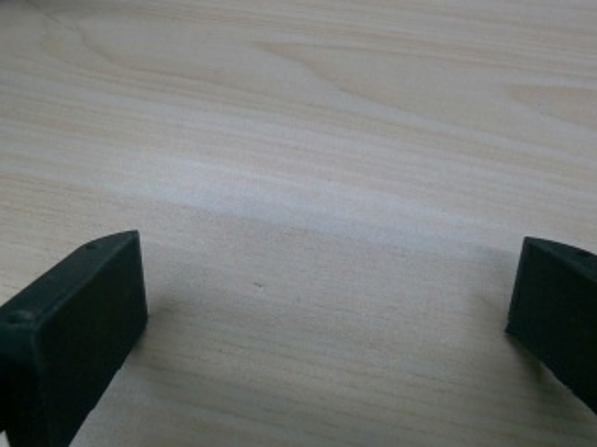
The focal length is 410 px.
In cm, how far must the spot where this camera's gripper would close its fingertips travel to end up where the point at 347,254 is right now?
4.2

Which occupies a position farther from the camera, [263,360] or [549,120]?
[549,120]

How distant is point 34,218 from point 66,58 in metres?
0.044

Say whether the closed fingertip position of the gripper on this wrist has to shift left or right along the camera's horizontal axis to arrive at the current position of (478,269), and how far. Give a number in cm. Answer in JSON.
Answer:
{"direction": "right", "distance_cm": 2.5}

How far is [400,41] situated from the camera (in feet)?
0.326

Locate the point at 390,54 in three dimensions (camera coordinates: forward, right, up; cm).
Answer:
(9.7, 2.2, 4.0)

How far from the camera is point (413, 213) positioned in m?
0.075

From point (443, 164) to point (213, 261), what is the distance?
0.159 feet

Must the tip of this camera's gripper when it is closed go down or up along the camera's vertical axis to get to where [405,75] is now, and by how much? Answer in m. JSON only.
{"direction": "up", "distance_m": 0.041}

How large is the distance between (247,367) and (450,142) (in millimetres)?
59

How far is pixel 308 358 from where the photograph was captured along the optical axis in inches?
2.45

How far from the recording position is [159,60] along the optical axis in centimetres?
9.4

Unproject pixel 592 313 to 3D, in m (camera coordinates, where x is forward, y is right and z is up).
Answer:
(0.046, 0.033, -0.010)

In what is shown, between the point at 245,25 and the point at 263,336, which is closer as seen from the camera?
the point at 263,336

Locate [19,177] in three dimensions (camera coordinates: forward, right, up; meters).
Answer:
(0.077, -0.054, 0.009)

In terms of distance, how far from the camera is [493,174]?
3.16 inches

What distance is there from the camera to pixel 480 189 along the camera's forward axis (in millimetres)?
79

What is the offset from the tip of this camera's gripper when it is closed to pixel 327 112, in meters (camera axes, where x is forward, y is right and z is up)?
(-0.025, 0.000, 0.030)

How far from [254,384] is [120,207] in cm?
4.0

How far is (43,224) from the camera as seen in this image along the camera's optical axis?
2.85 inches

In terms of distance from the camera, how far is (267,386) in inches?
2.37

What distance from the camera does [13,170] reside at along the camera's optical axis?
0.078 metres

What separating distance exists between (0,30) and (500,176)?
0.121m

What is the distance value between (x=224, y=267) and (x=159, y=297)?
0.012 meters
